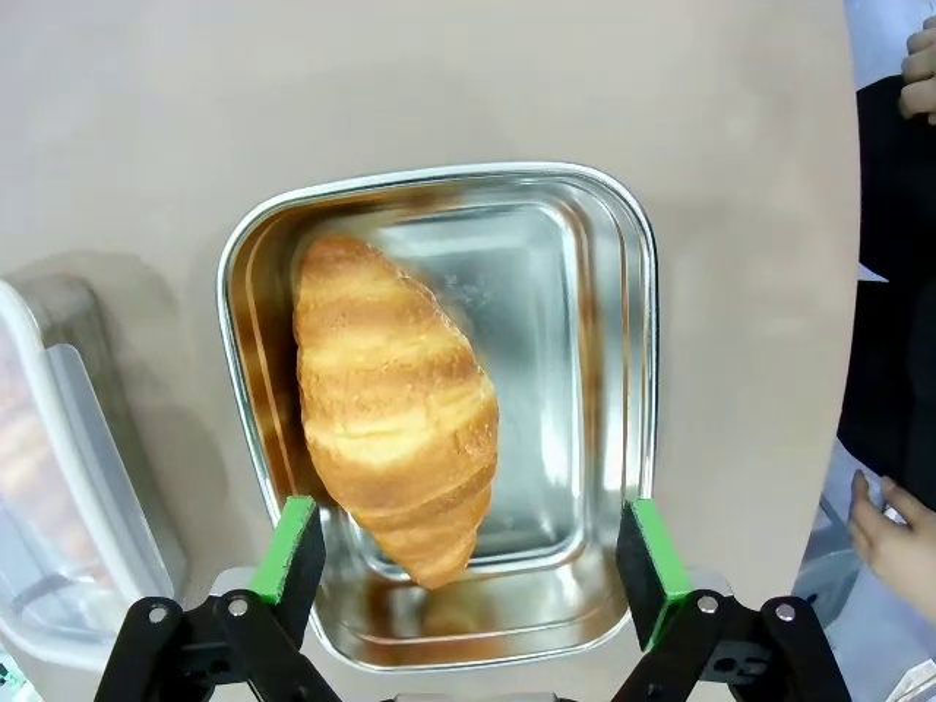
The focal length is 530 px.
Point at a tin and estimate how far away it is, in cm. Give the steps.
Location: (622, 293)
Opposite edges: (249, 451), (657, 387)
Span in the image = √((657 − 249)² + (451 − 387)²) = 413 px
True span ≈ 12.9 cm
Distance from the camera = focal length × true span ÷ span in the image = 530 × 12.9 ÷ 413 = 16.6 cm
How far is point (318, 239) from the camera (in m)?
0.174
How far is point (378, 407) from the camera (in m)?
0.162
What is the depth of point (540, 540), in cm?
23.2
